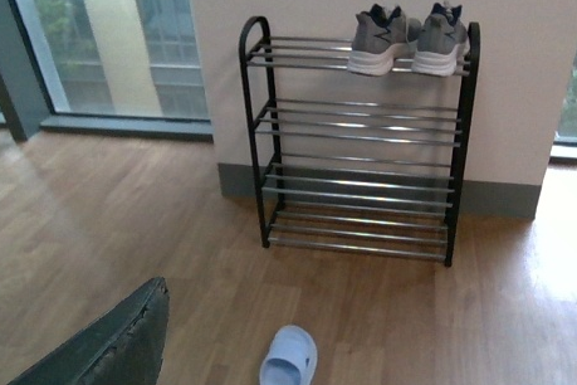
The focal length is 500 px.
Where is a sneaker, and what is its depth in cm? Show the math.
Pixel: (387, 33)
Edges: (378, 74), (389, 13)
Size in pixels = √((389 - 378)² + (74 - 13)²) = 62 px
Actual size ≈ 11.2 cm
Distance from the camera = focal length × actual size / size in pixels = 500 × 11.2 / 62 = 90.3 cm
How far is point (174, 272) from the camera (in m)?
1.182
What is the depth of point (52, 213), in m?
1.415
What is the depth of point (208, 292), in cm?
112.0
